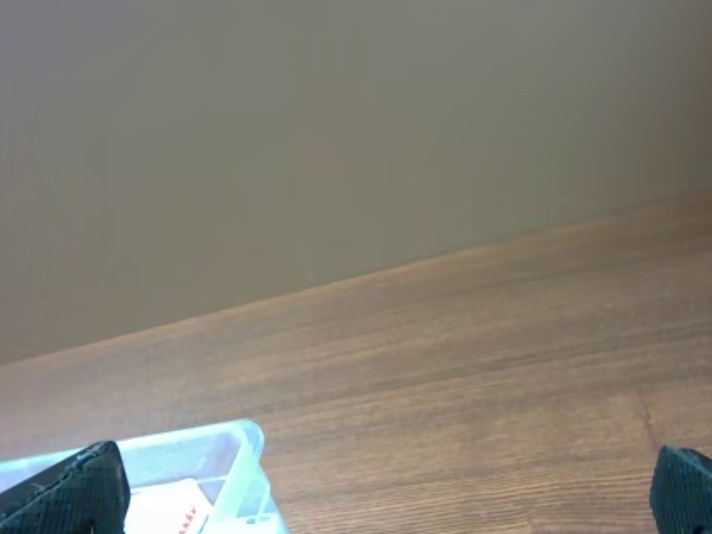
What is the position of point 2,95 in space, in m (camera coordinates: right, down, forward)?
(-0.369, -0.180, 0.608)

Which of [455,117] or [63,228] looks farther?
[63,228]

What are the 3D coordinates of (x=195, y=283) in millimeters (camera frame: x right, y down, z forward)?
(-193, 20, 686)

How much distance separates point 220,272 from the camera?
2.214 ft

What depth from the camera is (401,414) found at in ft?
1.317

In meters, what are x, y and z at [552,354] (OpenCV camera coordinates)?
(0.149, 0.066, 0.404)

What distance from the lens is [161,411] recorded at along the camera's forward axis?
0.522 m

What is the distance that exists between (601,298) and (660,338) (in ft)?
0.248

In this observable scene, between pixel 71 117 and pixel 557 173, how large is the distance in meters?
0.518

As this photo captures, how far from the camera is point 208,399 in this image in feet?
1.679

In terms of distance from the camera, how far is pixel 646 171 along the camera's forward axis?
1.812 feet

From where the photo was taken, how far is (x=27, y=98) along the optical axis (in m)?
0.605

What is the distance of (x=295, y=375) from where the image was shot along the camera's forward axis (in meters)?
0.498

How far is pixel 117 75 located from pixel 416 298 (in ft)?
1.246

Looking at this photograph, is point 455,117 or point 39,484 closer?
point 39,484

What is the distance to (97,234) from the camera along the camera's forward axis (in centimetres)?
67.2

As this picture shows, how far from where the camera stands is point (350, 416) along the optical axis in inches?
16.54

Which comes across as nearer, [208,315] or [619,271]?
[619,271]

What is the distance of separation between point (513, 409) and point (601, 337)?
0.097 metres

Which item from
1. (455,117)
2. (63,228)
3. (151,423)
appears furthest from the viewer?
(63,228)

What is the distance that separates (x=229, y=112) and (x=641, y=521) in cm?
51.0

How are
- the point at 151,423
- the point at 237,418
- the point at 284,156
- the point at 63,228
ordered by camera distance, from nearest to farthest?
the point at 237,418 → the point at 151,423 → the point at 284,156 → the point at 63,228

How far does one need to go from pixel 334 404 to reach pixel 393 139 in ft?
0.925
